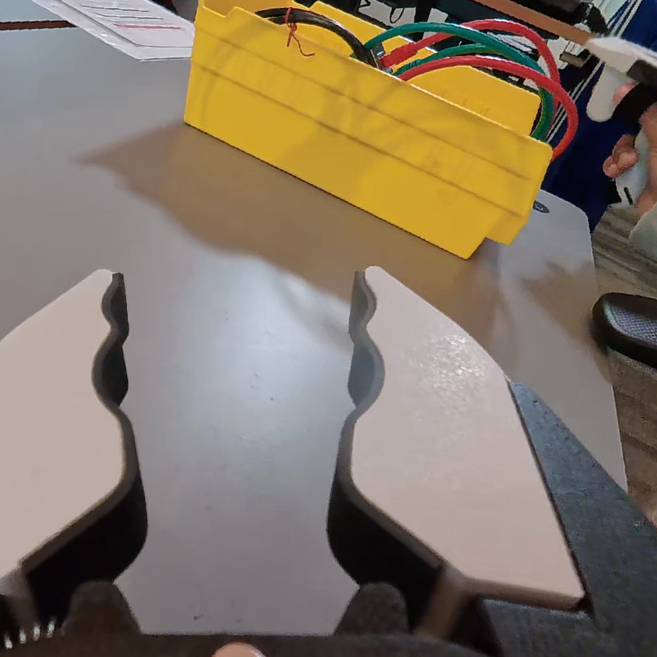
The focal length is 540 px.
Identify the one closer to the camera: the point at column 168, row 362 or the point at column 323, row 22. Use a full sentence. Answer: Between the point at column 168, row 362 and the point at column 323, row 22, the one that comes first in depth is the point at column 168, row 362.
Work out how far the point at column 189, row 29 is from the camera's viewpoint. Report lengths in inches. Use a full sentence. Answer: Along the camera's viewing axis, the point at column 189, row 29 is 27.4 inches out.
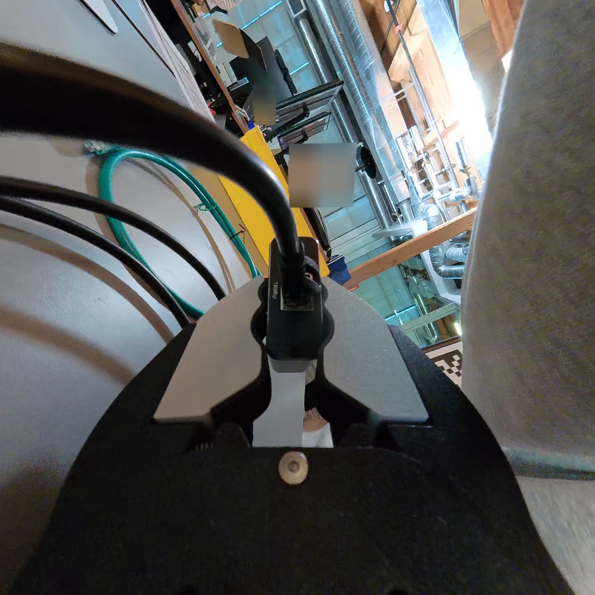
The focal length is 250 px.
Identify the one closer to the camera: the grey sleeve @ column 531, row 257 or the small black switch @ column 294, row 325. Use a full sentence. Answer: Between the grey sleeve @ column 531, row 257 and the small black switch @ column 294, row 325, the one that comes first in depth is the grey sleeve.
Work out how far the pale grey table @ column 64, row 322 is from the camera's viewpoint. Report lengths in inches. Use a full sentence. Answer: Along the camera's viewing axis, the pale grey table @ column 64, row 322 is 3.8 inches out.
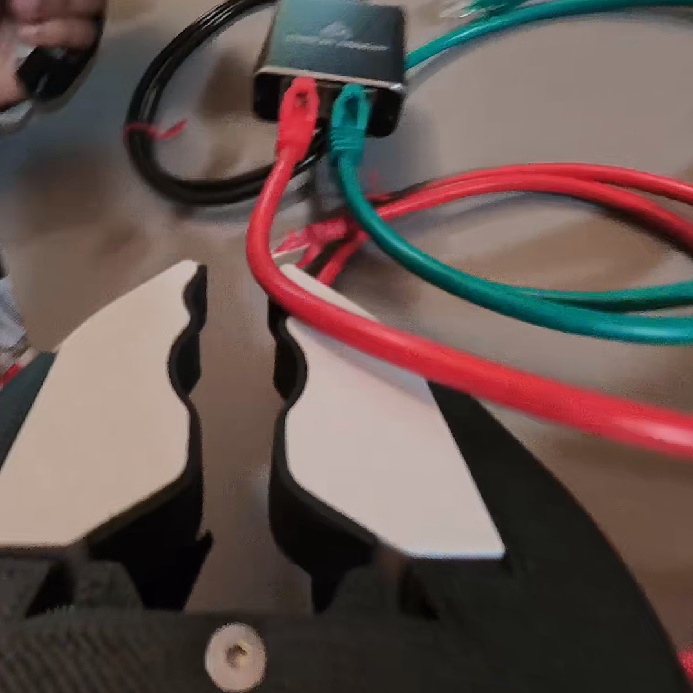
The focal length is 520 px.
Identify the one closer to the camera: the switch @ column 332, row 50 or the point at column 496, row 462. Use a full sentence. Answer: Between the switch @ column 332, row 50 and the point at column 496, row 462, the one that comes first in depth is the point at column 496, row 462.
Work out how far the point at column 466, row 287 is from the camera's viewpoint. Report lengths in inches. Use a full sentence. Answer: Along the camera's viewing axis, the point at column 466, row 287 is 5.7 inches out.
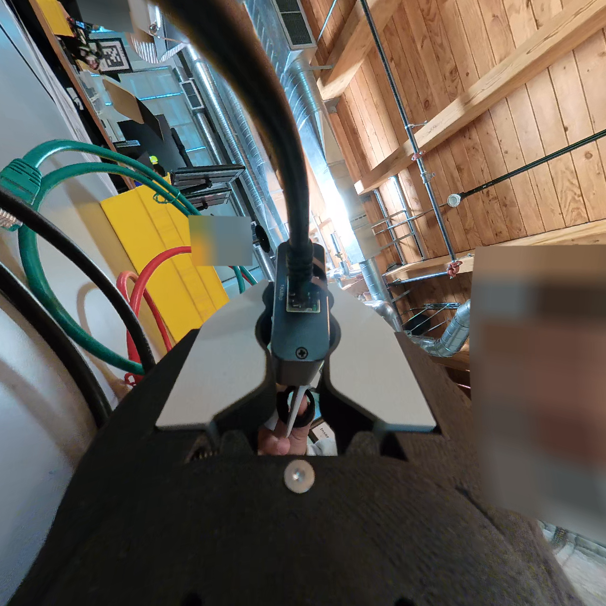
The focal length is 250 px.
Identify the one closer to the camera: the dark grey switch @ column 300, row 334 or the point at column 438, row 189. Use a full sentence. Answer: Between the dark grey switch @ column 300, row 334 and the point at column 438, row 189, the one that comes first in depth is the dark grey switch @ column 300, row 334.
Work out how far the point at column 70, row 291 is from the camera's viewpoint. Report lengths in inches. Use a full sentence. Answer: Along the camera's viewing axis, the point at column 70, row 291 is 5.8 inches out.
